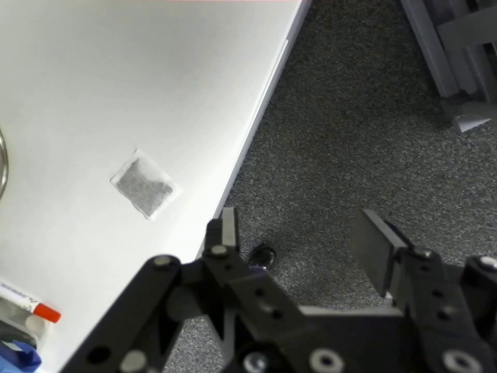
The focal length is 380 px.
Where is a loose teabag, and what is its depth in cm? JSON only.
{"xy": [145, 185], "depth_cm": 49.4}
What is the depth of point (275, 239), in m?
1.521
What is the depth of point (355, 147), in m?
1.387
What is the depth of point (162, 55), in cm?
44.1
